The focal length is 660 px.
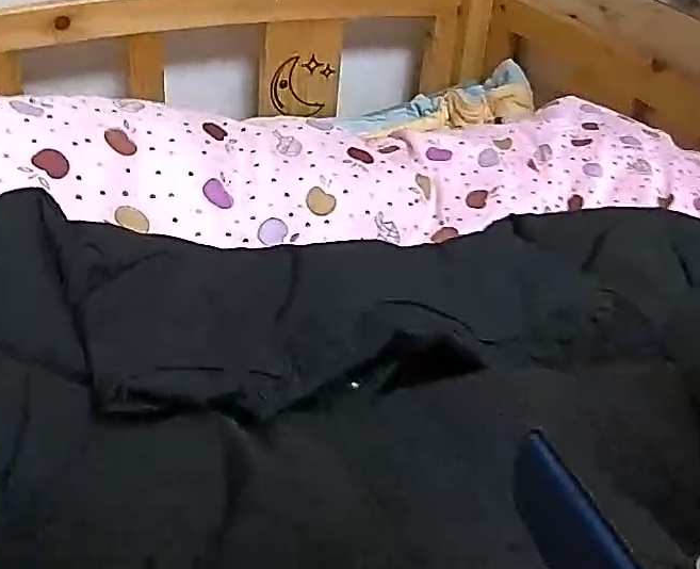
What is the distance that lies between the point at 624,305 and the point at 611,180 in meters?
0.209

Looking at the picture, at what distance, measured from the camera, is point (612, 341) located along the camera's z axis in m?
0.292

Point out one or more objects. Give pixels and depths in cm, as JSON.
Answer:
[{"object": "pink fruit-print quilt", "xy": [259, 168], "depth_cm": 39.2}, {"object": "black jacket", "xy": [259, 356], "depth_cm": 23.6}, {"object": "wooden headboard", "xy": [98, 14], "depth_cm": 74.0}]

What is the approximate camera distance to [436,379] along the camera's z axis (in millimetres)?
253

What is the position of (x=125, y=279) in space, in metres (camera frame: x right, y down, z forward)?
(-0.091, -0.001, 0.256)

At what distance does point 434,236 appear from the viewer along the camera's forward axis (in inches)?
16.41

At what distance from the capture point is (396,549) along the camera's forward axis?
18.2cm

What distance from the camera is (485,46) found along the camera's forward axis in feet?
3.200

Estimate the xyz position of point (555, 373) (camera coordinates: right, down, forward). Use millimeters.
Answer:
(88, 38, 269)

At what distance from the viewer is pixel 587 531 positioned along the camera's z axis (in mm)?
90

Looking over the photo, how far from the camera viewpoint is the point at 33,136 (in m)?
0.321

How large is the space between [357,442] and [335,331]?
48 mm

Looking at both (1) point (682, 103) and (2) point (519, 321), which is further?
(1) point (682, 103)

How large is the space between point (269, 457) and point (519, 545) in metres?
0.084

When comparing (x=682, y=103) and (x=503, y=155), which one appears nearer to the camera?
(x=503, y=155)

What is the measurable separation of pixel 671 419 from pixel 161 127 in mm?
318

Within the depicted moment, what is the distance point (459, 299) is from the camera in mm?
300

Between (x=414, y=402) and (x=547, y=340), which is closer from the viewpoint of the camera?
(x=414, y=402)
